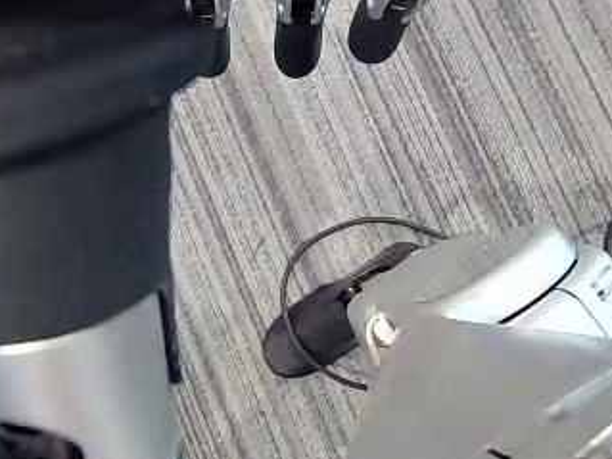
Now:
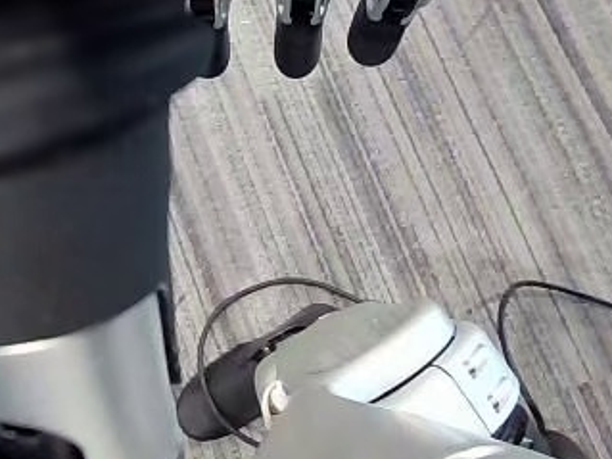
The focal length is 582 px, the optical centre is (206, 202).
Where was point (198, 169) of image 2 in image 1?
[272, 109]
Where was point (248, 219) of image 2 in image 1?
[325, 158]
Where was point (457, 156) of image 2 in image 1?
[554, 77]
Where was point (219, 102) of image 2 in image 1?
hidden
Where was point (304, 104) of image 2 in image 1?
hidden
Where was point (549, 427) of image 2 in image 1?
out of view
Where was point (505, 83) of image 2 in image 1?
out of view
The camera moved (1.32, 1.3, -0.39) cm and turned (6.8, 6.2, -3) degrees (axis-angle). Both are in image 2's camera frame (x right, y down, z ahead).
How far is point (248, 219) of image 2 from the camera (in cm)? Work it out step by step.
Match in image 1: (325, 158)
Lens distortion: small
Without the rotation = (325, 158) rotated by (-6.8, -6.2, 3) degrees = (261, 232)
Disparity in x = 261 - 248 = 13 px
Pixels from centre = 261 - 206 = 55 px
Depth = (focal length * move right - pixels from centre * move ahead) / disparity = (582 * 1.32 - 55 * (-0.39)) / 13 = (768.24 - (-21.45)) / 13 = 789.69 / 13 = 60.7 cm
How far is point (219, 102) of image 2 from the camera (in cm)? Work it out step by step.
Match in image 1: hidden, so can't triangulate
Estimated depth: about 62.2 cm
